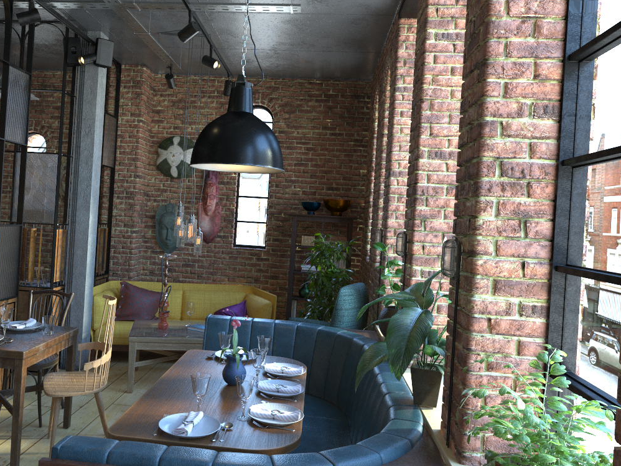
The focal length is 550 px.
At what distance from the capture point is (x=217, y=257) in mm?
6681

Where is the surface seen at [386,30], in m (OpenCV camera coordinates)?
(0.66, -1.80, 4.90)

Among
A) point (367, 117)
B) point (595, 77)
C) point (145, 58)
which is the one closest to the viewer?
point (595, 77)

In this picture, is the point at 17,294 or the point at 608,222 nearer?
the point at 608,222

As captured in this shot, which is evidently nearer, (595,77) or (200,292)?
(595,77)

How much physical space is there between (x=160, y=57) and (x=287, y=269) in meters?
2.84

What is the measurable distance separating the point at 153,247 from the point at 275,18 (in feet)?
10.8

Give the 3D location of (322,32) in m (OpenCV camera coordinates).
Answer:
(0.11, -1.83, 4.98)

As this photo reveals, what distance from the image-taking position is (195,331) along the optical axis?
504 centimetres

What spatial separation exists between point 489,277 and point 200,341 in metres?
3.41

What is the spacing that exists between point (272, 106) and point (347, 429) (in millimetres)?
4304

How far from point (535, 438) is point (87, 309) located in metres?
4.75

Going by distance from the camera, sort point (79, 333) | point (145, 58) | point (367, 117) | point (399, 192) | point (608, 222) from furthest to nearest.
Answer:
point (367, 117), point (145, 58), point (79, 333), point (399, 192), point (608, 222)

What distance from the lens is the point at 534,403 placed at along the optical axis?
1.40 m

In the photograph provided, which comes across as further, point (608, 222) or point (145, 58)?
point (145, 58)

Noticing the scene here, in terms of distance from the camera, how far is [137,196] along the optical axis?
633cm

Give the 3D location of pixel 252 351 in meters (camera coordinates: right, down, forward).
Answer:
(-0.33, 0.67, 3.11)

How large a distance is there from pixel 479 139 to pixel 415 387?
1.14m

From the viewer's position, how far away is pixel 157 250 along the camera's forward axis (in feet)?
22.0

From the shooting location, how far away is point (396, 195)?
4.32 meters

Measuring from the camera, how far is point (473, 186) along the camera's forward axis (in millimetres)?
1928

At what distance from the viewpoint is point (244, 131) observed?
278 cm

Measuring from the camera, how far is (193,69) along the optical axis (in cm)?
640
